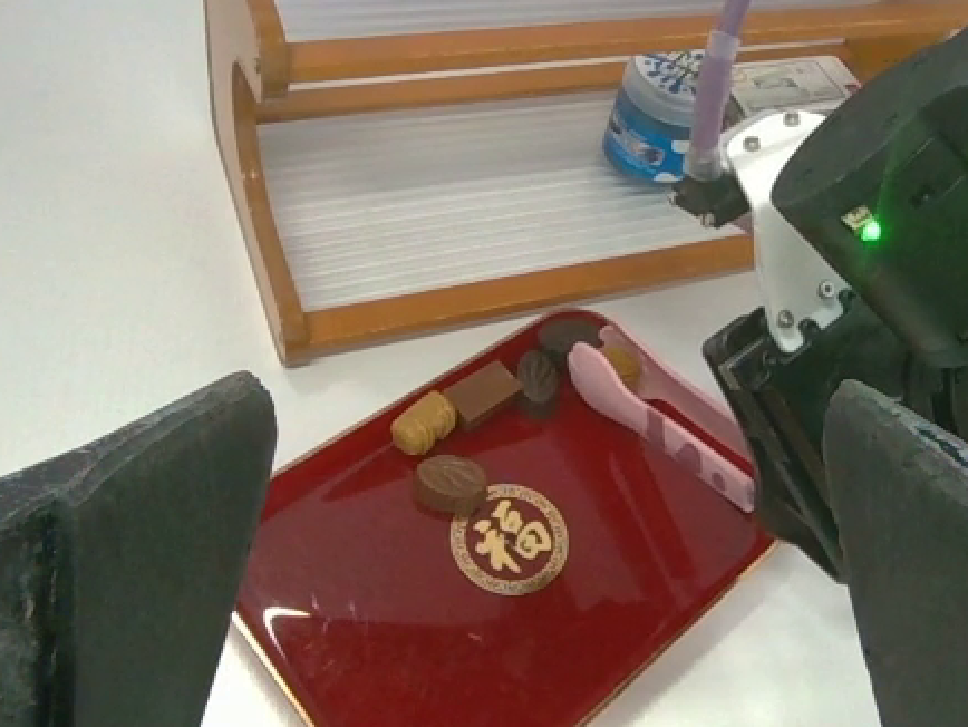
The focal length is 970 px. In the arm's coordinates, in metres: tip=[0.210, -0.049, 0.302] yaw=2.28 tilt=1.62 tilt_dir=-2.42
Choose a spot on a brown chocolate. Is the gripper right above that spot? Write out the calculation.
Brown chocolate: at (451, 482)
Where the gripper would land: below the picture
Error right in the picture ~ 0.012 m
Error up in the picture ~ 0.146 m
Picture right, in the arm's axes = (cos(yaw), sin(yaw)) = (cos(2.28), sin(2.28)) = (-0.651, 0.759)
Picture up, in the arm's axes = (-sin(yaw), cos(yaw)) = (-0.759, -0.651)
Move = error right * picture right + error up * picture up = 0.012 * (-0.651, 0.759) + 0.146 * (-0.759, -0.651) = (-0.119, -0.086) m
Target = tip + move = (0.210, -0.049) + (-0.119, -0.086) = (0.091, -0.135) m
Distance to move = sqrt((-0.119)**2 + (-0.086)**2) = 0.147 m
Lined up (within 0.02 m)? 0.147 >= 0.02, so no
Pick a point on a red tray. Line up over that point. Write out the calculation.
Red tray: at (444, 656)
Where the gripper would land: below the picture
Error right in the picture ~ 0.019 m
Error up in the picture ~ 0.070 m
Picture right, in the arm's axes = (cos(yaw), sin(yaw)) = (cos(2.28), sin(2.28)) = (-0.651, 0.759)
Picture up, in the arm's axes = (-sin(yaw), cos(yaw)) = (-0.759, -0.651)
Move = error right * picture right + error up * picture up = 0.019 * (-0.651, 0.759) + 0.070 * (-0.759, -0.651) = (-0.065, -0.031) m
Target = tip + move = (0.210, -0.049) + (-0.065, -0.031) = (0.145, -0.080) m
Distance to move = sqrt((-0.065)**2 + (-0.031)**2) = 0.072 m
Lined up already (within 0.02 m)? 0.072 >= 0.02, so no
